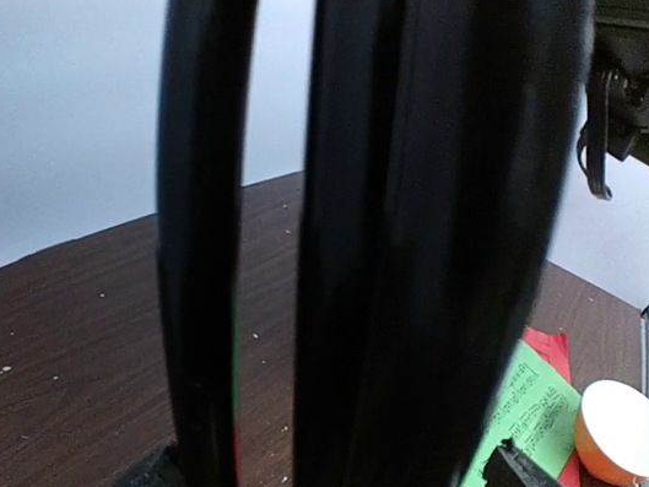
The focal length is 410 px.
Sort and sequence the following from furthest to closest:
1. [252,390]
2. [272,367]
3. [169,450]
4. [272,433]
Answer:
[272,367] > [252,390] > [272,433] > [169,450]

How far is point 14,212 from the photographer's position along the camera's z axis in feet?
1.338

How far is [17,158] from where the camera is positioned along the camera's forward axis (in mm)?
389

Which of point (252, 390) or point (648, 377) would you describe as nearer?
point (252, 390)

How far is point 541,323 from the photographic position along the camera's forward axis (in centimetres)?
50.0

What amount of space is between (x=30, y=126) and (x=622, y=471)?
2.273ft

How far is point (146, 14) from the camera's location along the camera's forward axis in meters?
0.446

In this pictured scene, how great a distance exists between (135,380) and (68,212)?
27.8cm

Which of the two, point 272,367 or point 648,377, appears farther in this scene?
point 648,377

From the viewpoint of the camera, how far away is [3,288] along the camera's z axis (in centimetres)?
37.8

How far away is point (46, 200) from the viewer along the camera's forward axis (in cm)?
43.9

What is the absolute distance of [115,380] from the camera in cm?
31.8

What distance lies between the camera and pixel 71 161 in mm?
450

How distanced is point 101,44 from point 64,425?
1.391 ft

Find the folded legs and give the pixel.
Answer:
(420, 260)

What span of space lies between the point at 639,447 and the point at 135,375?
0.477 meters

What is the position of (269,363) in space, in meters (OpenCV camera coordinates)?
(-0.052, 0.112, 0.373)

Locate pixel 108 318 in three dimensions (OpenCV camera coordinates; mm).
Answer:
(-223, 75, 381)
